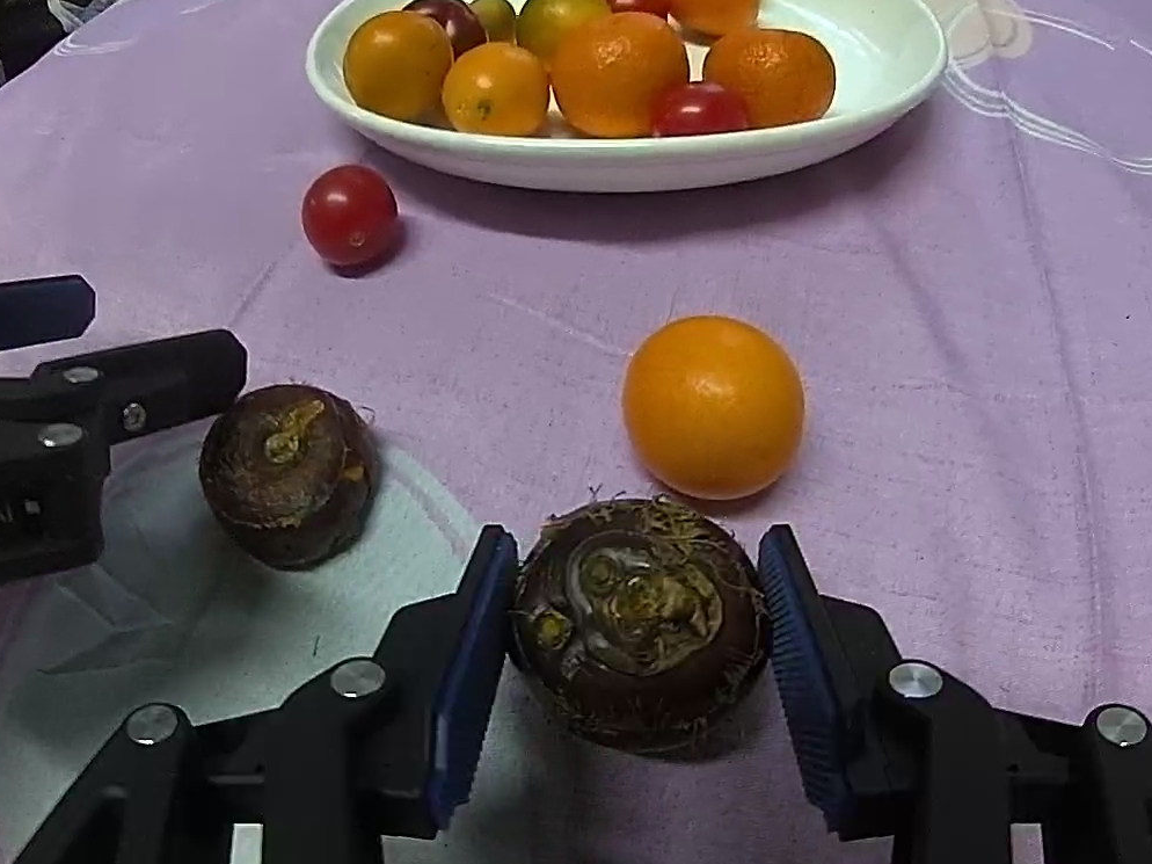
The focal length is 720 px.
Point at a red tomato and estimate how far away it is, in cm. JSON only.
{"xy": [348, 213], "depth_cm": 18.8}
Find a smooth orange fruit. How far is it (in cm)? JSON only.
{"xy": [708, 392], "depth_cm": 13.4}
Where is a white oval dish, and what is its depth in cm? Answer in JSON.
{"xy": [882, 36], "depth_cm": 27.0}
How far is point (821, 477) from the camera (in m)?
0.156
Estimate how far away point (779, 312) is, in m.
0.189
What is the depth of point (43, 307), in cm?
14.9
